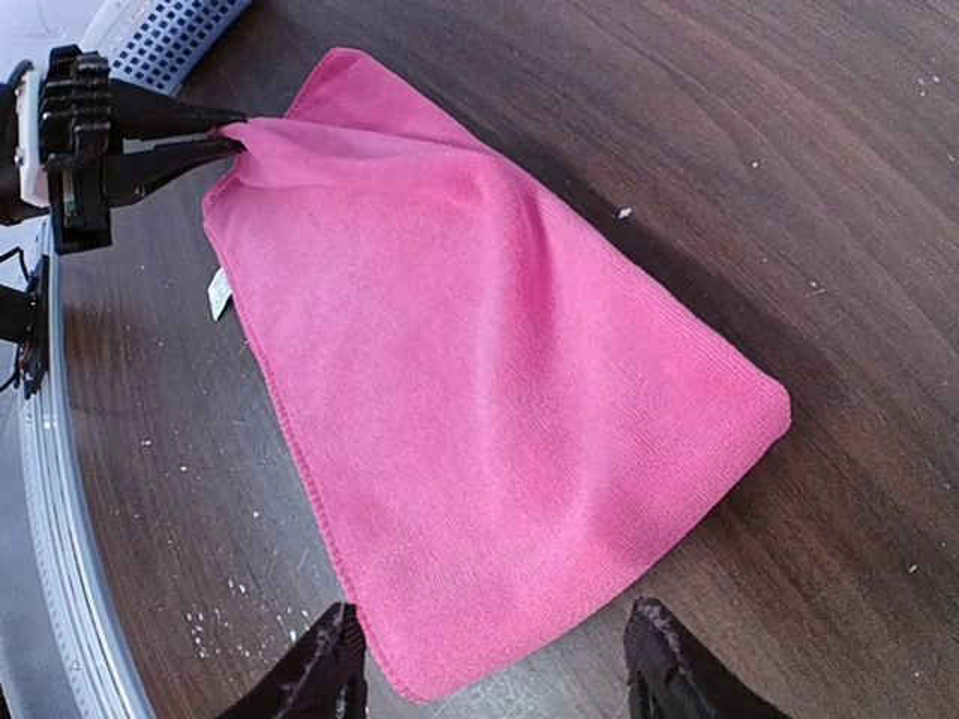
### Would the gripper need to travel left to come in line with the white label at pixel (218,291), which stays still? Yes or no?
yes

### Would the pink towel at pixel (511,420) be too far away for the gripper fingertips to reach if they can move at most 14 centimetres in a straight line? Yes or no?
no

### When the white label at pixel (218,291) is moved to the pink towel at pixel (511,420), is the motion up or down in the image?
down

